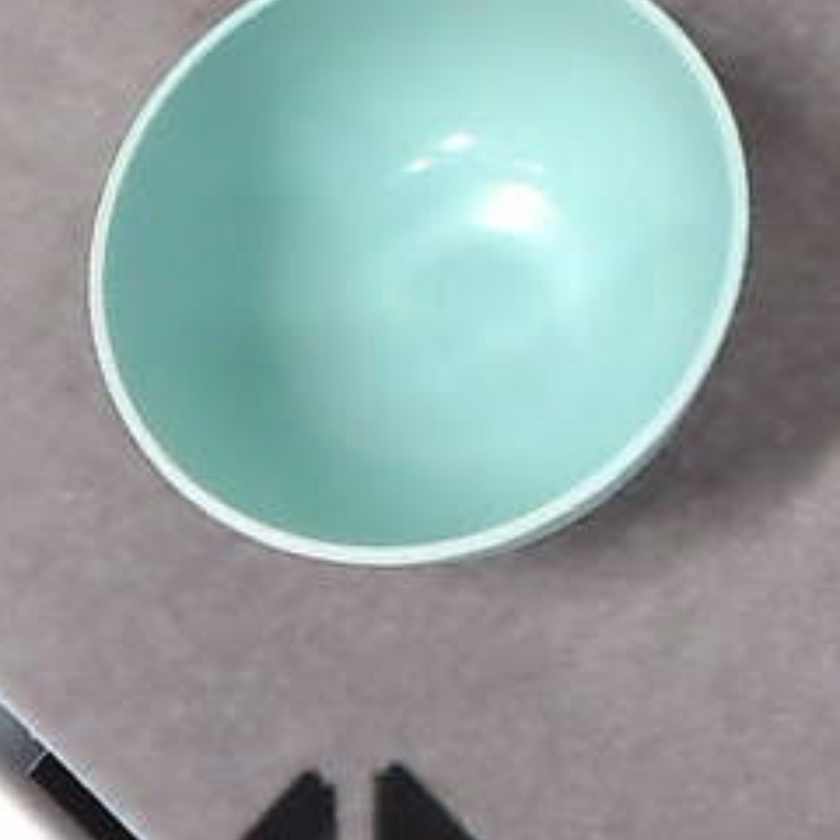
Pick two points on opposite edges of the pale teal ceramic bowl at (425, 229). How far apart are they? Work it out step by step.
Real size: about 12.1 cm
Edges: (92, 250), (743, 250)
Size in pixels = 743 - 92 = 651 px
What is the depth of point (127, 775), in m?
0.32
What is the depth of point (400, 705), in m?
0.31
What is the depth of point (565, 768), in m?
0.30
